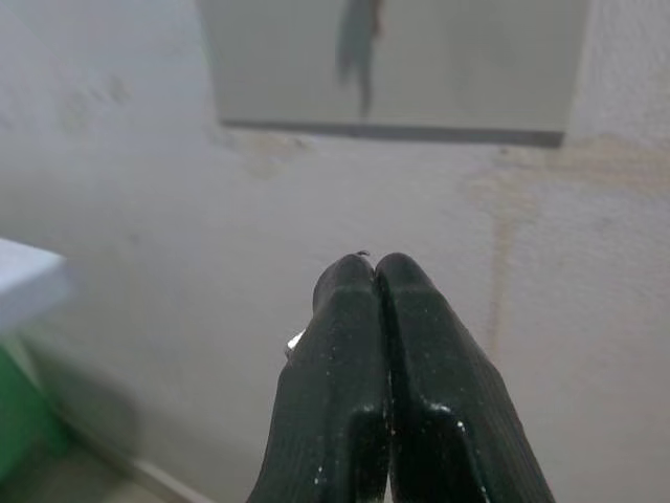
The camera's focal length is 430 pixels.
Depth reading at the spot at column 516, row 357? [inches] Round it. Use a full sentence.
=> The depth at the spot at column 516, row 357 is 13 inches.
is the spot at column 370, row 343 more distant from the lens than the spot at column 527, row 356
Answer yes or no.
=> no
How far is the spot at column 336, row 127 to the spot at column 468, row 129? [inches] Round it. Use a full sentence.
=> In the real scene, the spot at column 336, row 127 and the spot at column 468, row 129 are separated by 4 inches, point to point.
